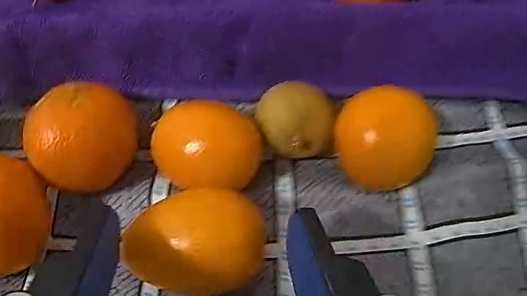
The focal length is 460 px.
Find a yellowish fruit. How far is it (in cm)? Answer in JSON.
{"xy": [295, 119], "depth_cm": 14.4}
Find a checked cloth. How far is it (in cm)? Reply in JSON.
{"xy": [525, 192], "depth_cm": 12.6}
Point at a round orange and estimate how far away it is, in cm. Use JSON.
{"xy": [386, 137], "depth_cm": 13.0}
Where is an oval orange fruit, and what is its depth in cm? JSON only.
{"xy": [195, 242], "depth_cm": 11.8}
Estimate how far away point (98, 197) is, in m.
0.158
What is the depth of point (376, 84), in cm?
15.5
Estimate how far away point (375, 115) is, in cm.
13.3
